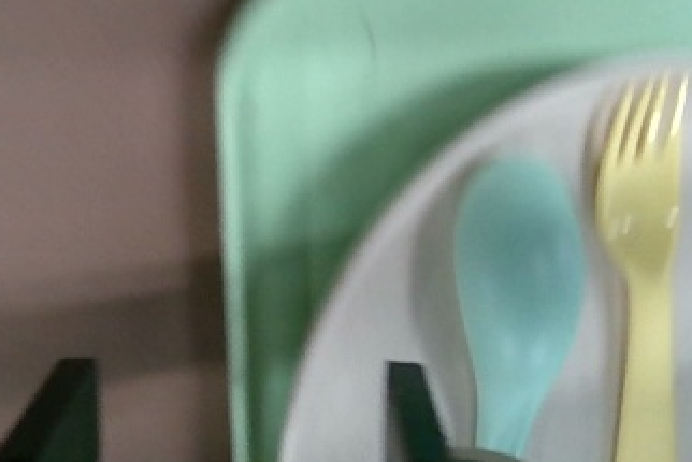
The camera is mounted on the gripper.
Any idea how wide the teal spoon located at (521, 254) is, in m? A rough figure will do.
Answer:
0.03 m.
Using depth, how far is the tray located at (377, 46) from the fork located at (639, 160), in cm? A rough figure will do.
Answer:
8 cm.
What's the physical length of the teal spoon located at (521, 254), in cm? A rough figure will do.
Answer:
7 cm.
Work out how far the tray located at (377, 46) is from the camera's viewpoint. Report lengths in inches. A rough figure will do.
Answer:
8 in.
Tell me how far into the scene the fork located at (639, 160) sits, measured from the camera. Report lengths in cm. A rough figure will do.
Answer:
22 cm.
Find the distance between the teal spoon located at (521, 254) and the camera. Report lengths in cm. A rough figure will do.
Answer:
21 cm.
